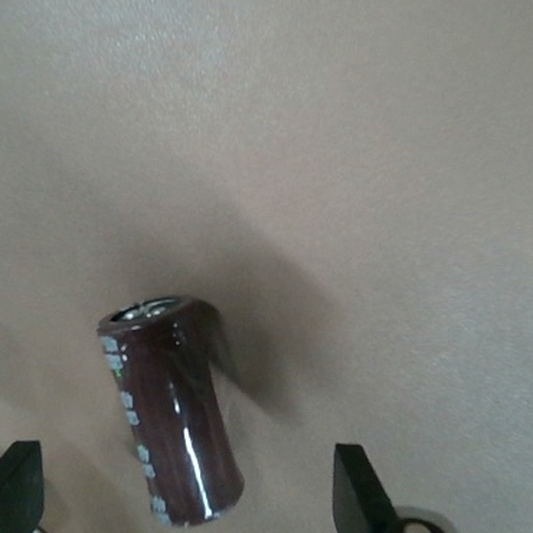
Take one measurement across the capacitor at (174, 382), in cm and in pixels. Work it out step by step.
Real size ≈ 6.6 cm
Edge pixels: (151, 300), (214, 519)
Size in pixels = √((214 − 151)² + (519 − 300)²) = 228 px
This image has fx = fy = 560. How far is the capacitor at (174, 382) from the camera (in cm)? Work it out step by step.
Distance = focal length × real size / size in pixels = 560 × 6.6 / 228 = 16.2 cm
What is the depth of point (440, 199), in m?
0.165
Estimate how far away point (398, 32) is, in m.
0.158
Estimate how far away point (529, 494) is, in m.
0.179
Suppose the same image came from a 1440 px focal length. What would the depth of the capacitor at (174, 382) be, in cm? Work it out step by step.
Distance = focal length × real size / size in pixels = 1440 × 6.6 / 228 = 41.7 cm
